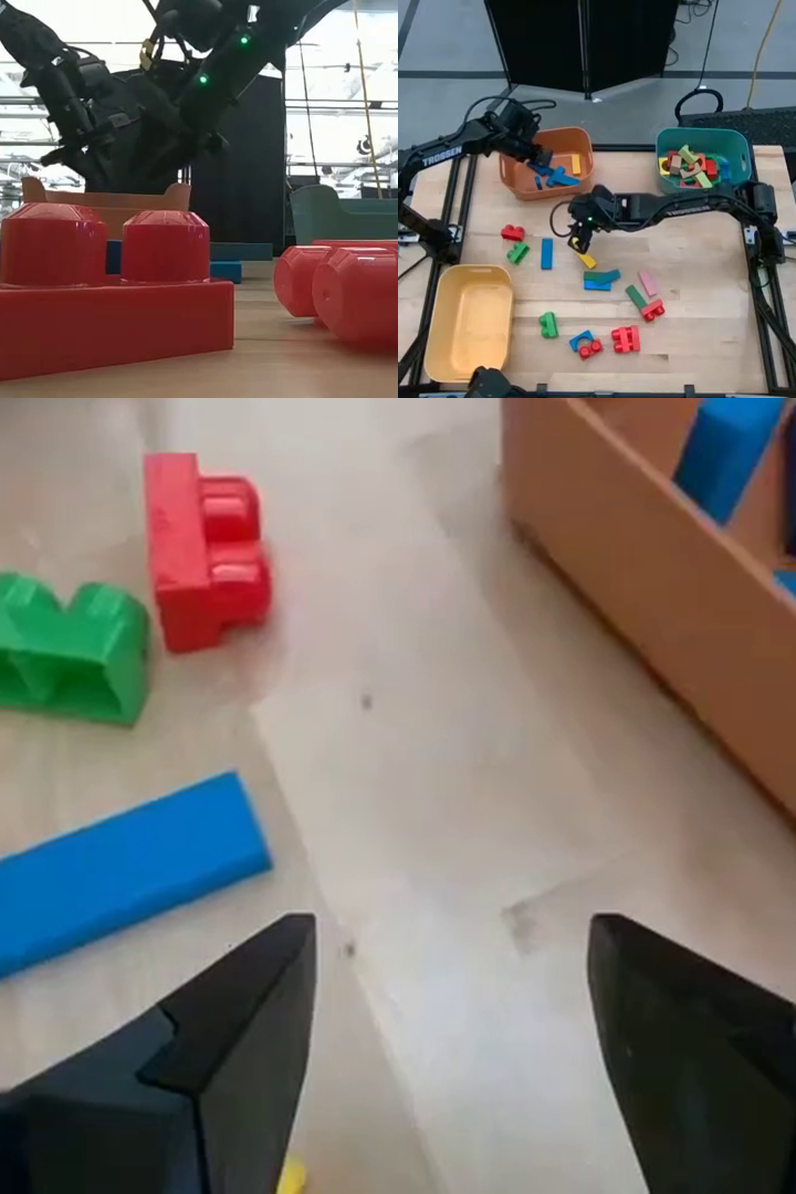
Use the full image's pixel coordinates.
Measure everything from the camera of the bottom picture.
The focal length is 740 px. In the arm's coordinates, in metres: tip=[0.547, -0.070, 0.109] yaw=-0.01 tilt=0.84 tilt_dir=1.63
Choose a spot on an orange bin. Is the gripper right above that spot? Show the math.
Orange bin: at (746, 721)
Where the gripper would land: (451, 1058)
Offset right in the image ≈ 0.089 m
Offset up in the image ≈ 0.089 m
Image right, in the arm's axes = (cos(yaw), sin(yaw)) = (cos(-0.01), sin(-0.01)) = (1.000, -0.010)
Image up, in the arm's axes = (-sin(yaw), cos(yaw)) = (0.010, 1.000)
Move = offset right · image right + offset up · image up = 0.089 · (1.000, -0.010) + 0.089 · (0.010, 1.000) = (0.090, 0.088) m
New position = tip + move = (0.547, -0.070) + (0.090, 0.088) = (0.637, 0.018) m
Distance to move = √(0.090² + 0.088²) = 0.126 m
Lined up (within 0.02 m)? 0.126 ≥ 0.02, so no
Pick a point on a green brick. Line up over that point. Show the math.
Green brick: at (40, 645)
Where the gripper would land: (451, 1058)
Offset right in the image ≈ -0.120 m
Offset up in the image ≈ 0.114 m
Image right, in the arm's axes = (cos(yaw), sin(yaw)) = (cos(-0.01), sin(-0.01)) = (1.000, -0.010)
Image up, in the arm's axes = (-sin(yaw), cos(yaw)) = (0.010, 1.000)
Move = offset right · image right + offset up · image up = -0.120 · (1.000, -0.010) + 0.114 · (0.010, 1.000) = (-0.119, 0.115) m
New position = tip + move = (0.547, -0.070) + (-0.119, 0.115) = (0.428, 0.045) m
Distance to move = √((-0.119)² + 0.115²) = 0.165 m
Lined up before moving (within 0.02 m)? 0.165 ≥ 0.02, so no
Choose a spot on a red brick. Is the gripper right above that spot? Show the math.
Red brick: at (202, 548)
Where the gripper would land: (451, 1058)
Offset right in the image ≈ -0.075 m
Offset up in the image ≈ 0.153 m
Image right, in the arm's axes = (cos(yaw), sin(yaw)) = (cos(-0.01), sin(-0.01)) = (1.000, -0.010)
Image up, in the arm's axes = (-sin(yaw), cos(yaw)) = (0.010, 1.000)
Move = offset right · image right + offset up · image up = -0.075 · (1.000, -0.010) + 0.153 · (0.010, 1.000) = (-0.073, 0.154) m
New position = tip + move = (0.547, -0.070) + (-0.073, 0.154) = (0.474, 0.084) m
Distance to move = √((-0.073)² + 0.154²) = 0.170 m
Lined up (within 0.02 m)? 0.170 ≥ 0.02, so no
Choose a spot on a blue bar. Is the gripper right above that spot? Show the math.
Blue bar: at (106, 879)
Where the gripper would land: (451, 1058)
Offset right in the image ≈ -0.096 m
Offset up in the image ≈ 0.046 m
Image right, in the arm's axes = (cos(yaw), sin(yaw)) = (cos(-0.01), sin(-0.01)) = (1.000, -0.010)
Image up, in the arm's axes = (-sin(yaw), cos(yaw)) = (0.010, 1.000)
Move = offset right · image right + offset up · image up = -0.096 · (1.000, -0.010) + 0.046 · (0.010, 1.000) = (-0.096, 0.047) m
New position = tip + move = (0.547, -0.070) + (-0.096, 0.047) = (0.451, -0.023) m
Distance to move = √((-0.096)² + 0.047²) = 0.107 m
Lined up (within 0.02 m)? 0.107 ≥ 0.02, so no
